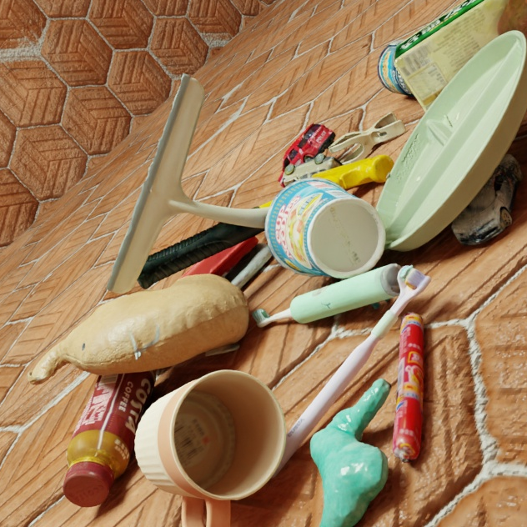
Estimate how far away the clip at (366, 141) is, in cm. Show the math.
Edge pixels: (328, 155), (401, 121)
Real size ≈ 10.4 cm
Apparent size = √((401 - 328)² + (155 - 121)²) = 81 px
Focal length ≈ 770 px
Depth = focal length · real size / apparent size = 770 · 10.4 / 81 = 98.9 cm
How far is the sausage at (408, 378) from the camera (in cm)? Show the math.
Edge pixels: (415, 313), (405, 461)
Real size ≈ 10.2 cm
Apparent size = √((415 - 405)² + (461 - 313)²) = 148 px
Depth = focal length · real size / apparent size = 770 · 10.2 / 148 = 53.1 cm
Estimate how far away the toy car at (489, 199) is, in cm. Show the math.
Edge pixels: (520, 166), (460, 242)
Real size ≈ 8.3 cm
Apparent size = √((520 - 460)² + (242 - 166)²) = 97 px
Depth = focal length · real size / apparent size = 770 · 8.3 / 97 = 65.9 cm
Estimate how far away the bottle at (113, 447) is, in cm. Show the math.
Edge pixels: (125, 373), (82, 507)
Real size ≈ 13.6 cm
Apparent size = √((125 - 82)² + (507 - 373)²) = 141 px
Depth = focal length · real size / apparent size = 770 · 13.6 / 141 = 74.3 cm
